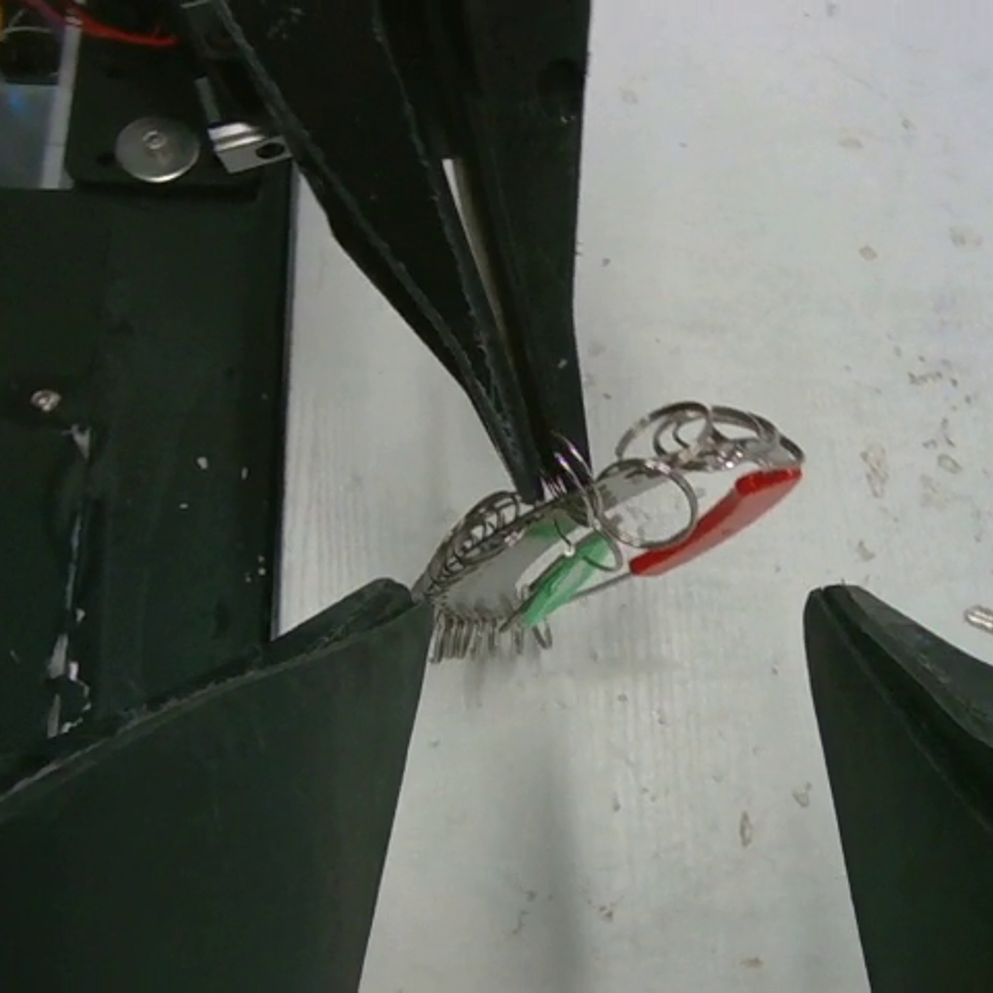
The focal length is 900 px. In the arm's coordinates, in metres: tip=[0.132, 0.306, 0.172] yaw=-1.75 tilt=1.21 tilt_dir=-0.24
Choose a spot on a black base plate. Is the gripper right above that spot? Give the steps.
Black base plate: pixel (9, 414)
Where the gripper would land: (542, 711)
Error right in the picture ≈ -0.189 m
Error up in the picture ≈ 0.098 m
Picture right, in the arm's axes = (cos(yaw), sin(yaw)) = (cos(-1.75), sin(-1.75)) = (-0.178, -0.984)
Picture up, in the arm's axes = (-sin(yaw), cos(yaw)) = (0.984, -0.178)
Move = error right × picture right + error up × picture up = -0.189 × (-0.178, -0.984) + 0.098 × (0.984, -0.178) = (0.130, 0.169) m
Target = tip + move = (0.132, 0.306) + (0.130, 0.169) = (0.262, 0.475) m
Distance to move = √(0.130² + 0.169²) = 0.213 m
Lined up (within 0.02 m)? 0.213 ≥ 0.02, so no
